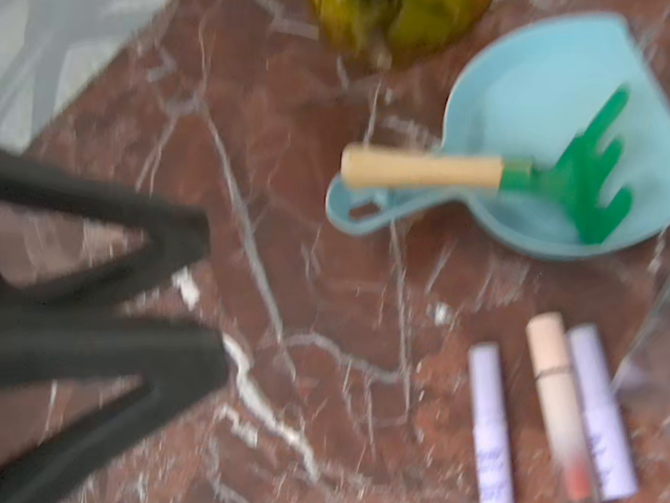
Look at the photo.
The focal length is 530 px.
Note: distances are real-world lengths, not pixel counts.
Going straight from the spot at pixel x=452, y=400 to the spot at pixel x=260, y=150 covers 22 centimetres.
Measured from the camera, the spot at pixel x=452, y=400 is 29 centimetres away.
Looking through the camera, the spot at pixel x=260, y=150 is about 41 centimetres away.
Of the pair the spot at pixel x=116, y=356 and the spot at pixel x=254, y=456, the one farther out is the spot at pixel x=254, y=456.
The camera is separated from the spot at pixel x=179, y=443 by 34 centimetres.
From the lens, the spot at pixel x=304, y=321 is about 34 centimetres away.
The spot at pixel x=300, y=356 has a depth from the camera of 33 centimetres.
